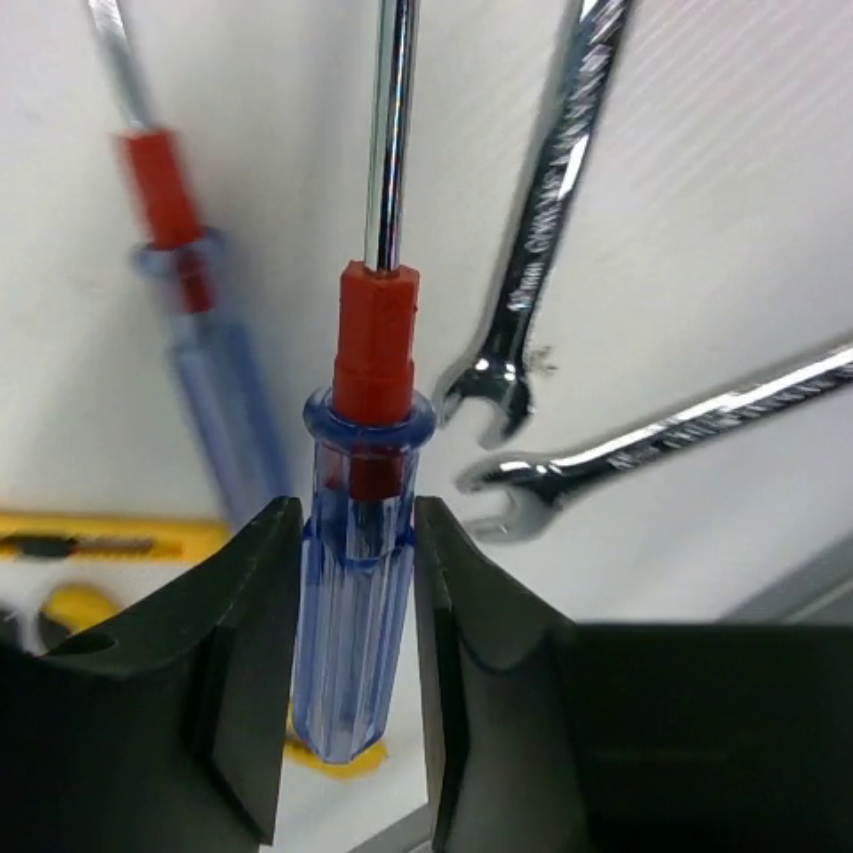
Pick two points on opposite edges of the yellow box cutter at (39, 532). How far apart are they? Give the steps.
Physical size: about 1.3 cm
Edge pixels: (39, 558), (40, 512)
Size in pixels = sqrt((40 - 39)^2 + (558 - 512)^2) = 46 px
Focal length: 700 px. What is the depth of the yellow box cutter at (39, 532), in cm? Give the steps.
Distance = focal length * physical size / size in pixels = 700 * 1.3 / 46 = 19.8 cm
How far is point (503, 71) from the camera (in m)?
0.142
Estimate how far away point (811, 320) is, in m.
0.173
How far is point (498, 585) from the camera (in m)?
0.094
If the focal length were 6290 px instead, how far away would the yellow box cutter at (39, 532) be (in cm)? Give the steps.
Distance = focal length * physical size / size in pixels = 6290 * 1.3 / 46 = 177.8 cm
